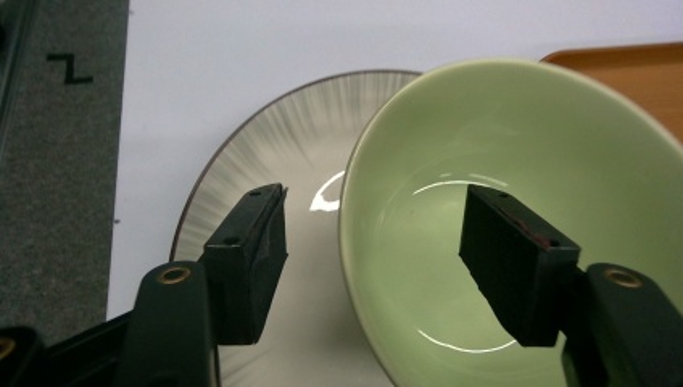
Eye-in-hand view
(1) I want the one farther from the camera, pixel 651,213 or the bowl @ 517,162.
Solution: The farther one is the bowl @ 517,162.
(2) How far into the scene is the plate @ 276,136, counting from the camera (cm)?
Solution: About 15.9 cm.
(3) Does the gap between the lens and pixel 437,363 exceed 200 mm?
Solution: Nope
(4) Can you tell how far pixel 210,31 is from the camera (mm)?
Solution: It's 197 mm away.
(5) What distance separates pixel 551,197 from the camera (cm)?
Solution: Pixel 551,197 sits about 15.1 cm away.
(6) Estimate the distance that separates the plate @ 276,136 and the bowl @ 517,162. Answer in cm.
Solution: I'd say 10.7 cm.
